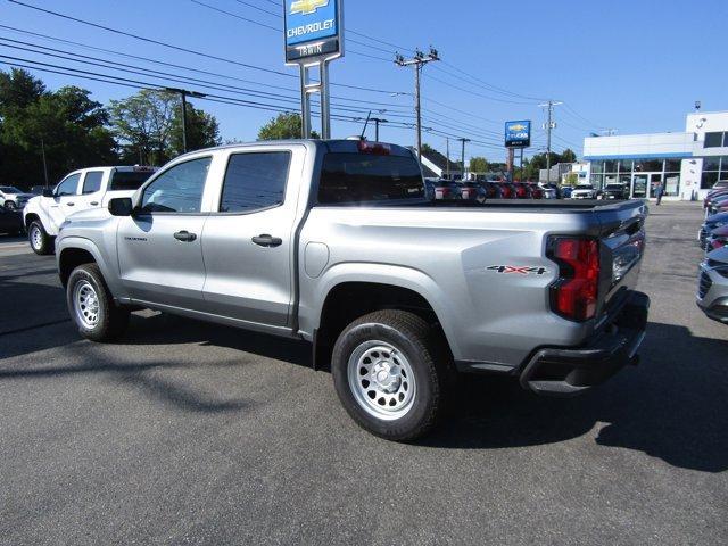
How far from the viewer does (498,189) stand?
34.1 meters

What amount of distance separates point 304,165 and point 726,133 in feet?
167

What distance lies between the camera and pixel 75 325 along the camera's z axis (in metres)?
6.46

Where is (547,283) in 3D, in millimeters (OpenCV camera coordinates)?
(963, 57, 2930)

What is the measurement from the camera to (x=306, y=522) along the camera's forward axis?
277cm

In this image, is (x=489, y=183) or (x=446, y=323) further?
(x=489, y=183)

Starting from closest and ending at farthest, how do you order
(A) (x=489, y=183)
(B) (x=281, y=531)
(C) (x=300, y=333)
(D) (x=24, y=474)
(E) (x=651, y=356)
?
(B) (x=281, y=531)
(D) (x=24, y=474)
(C) (x=300, y=333)
(E) (x=651, y=356)
(A) (x=489, y=183)

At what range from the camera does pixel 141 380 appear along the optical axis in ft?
15.5

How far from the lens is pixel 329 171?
4.14 meters

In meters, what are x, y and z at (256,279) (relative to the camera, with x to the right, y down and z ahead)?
(-0.81, 0.05, 4.21)

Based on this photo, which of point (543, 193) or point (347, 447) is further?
point (543, 193)

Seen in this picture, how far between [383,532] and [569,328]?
1.40 m

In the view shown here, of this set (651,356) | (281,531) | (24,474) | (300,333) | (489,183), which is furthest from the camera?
(489,183)

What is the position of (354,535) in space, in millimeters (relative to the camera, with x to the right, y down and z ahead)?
(-46, 1254, 2674)

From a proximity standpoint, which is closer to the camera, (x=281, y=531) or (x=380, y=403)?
(x=281, y=531)

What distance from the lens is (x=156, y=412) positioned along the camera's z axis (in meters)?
4.07

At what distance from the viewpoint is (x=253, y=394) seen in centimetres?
440

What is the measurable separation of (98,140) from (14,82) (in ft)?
62.6

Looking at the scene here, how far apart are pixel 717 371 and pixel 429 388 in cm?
307

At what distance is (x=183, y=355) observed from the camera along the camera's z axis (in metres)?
5.36

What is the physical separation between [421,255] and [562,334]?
2.97 ft

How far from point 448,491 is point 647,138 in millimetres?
52716

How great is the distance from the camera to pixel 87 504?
9.61 ft
